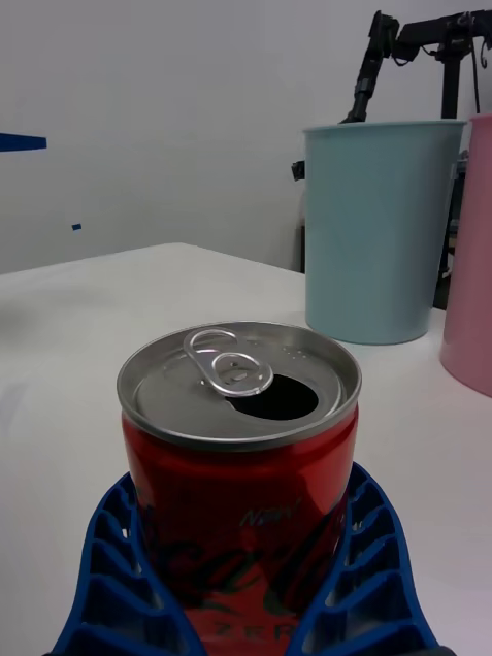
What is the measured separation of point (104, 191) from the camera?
1380mm

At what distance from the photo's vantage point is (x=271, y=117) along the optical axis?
1.73 metres

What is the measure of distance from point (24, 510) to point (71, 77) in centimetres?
136.7

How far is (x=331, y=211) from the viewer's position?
41.3 cm

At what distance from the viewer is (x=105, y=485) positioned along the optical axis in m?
0.27

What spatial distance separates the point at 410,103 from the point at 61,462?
2.67 meters

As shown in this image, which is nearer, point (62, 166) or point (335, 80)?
point (62, 166)

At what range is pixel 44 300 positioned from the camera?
2.053ft

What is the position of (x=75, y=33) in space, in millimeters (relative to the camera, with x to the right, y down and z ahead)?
(-508, -879, 1196)

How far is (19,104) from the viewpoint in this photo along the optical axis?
115.7 centimetres

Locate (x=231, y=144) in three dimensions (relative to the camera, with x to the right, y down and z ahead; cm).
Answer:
(-5.9, -74.5, 164.6)

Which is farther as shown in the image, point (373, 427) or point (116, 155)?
point (116, 155)

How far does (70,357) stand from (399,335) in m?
0.36

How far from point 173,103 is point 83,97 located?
0.33 metres

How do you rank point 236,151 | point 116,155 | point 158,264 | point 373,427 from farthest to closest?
point 236,151
point 116,155
point 158,264
point 373,427

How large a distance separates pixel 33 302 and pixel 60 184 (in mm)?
832

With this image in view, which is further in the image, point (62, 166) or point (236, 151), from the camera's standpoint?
point (236, 151)

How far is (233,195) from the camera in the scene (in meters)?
1.72

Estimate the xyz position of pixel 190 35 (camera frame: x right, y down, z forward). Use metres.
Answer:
(-0.196, -1.031, 1.417)

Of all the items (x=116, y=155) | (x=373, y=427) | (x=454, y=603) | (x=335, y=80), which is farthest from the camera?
(x=335, y=80)

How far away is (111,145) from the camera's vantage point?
1.35 meters

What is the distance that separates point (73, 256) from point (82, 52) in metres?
0.62

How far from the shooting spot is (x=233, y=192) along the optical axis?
1.72 m
